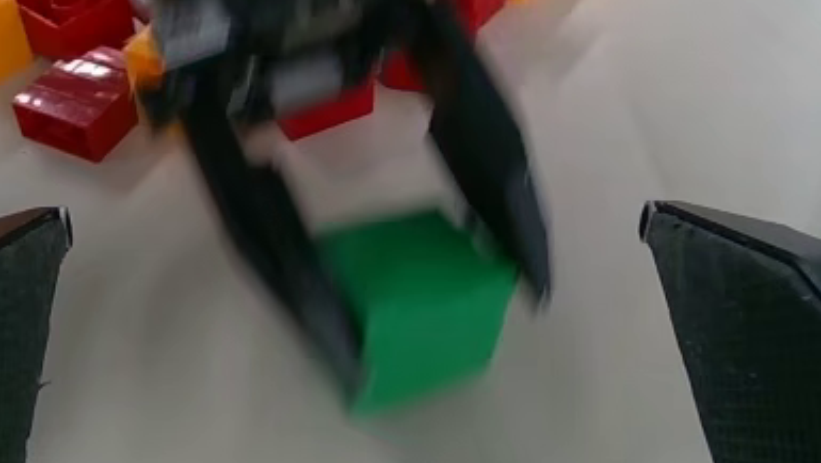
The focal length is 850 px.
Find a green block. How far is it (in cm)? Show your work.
Position in the image: (429, 295)
Edge pixels: (408, 216), (443, 388)
Apparent size = √((443 − 408)² + (388 − 216)²) = 176 px
True size ≈ 4.0 cm
Distance = focal length × true size ÷ apparent size = 850 × 4.0 ÷ 176 = 19.3 cm
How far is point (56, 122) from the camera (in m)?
0.254
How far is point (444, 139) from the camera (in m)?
0.196
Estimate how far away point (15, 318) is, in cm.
8.4
